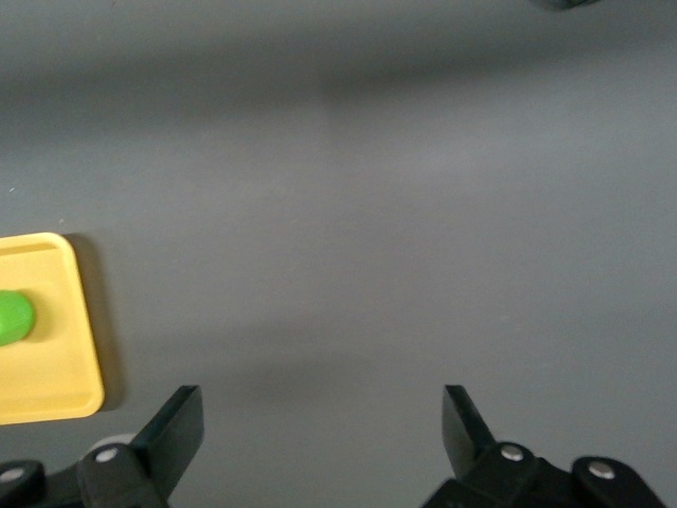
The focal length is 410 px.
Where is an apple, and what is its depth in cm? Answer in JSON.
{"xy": [15, 316], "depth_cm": 55.2}
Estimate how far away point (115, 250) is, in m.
0.57
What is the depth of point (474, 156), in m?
0.52
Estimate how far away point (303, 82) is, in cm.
52.7
